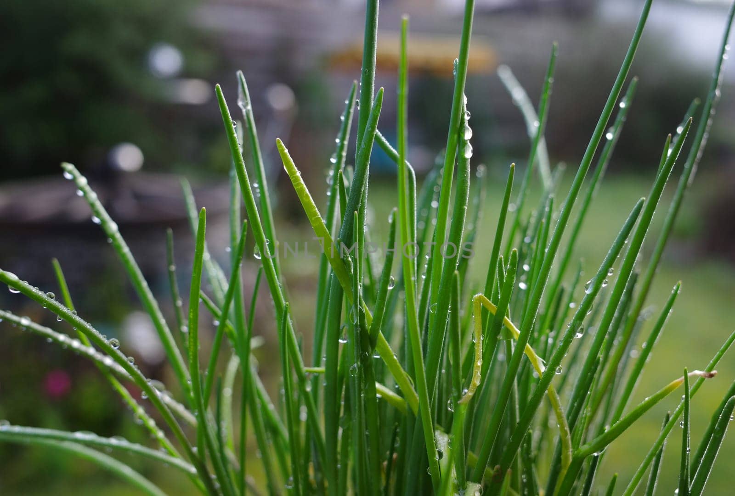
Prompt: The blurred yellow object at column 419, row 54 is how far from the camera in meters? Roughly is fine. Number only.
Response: 4.6

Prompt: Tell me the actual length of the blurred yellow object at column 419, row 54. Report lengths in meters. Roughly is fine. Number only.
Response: 0.9

